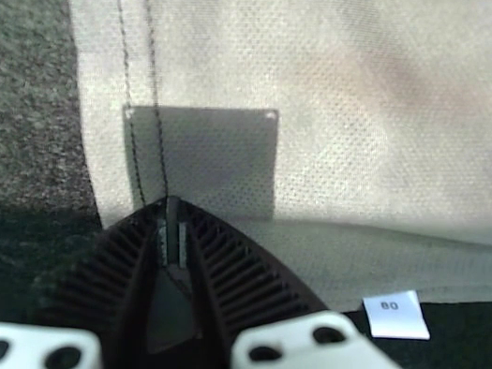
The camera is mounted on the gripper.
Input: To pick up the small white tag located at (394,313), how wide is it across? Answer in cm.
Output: 2 centimetres wide.
